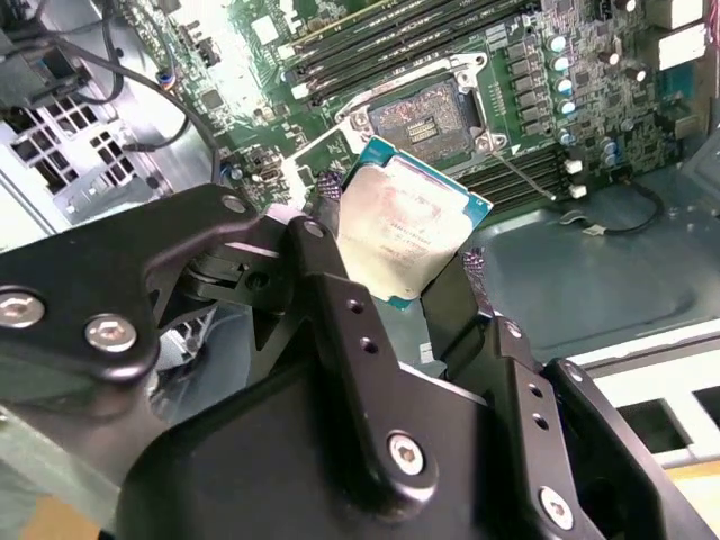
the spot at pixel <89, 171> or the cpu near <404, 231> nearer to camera Pretty sure it's the cpu near <404, 231>.
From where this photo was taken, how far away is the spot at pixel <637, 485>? Roughly 8.4 centimetres.
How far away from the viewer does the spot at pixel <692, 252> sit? About 24.9 centimetres from the camera.
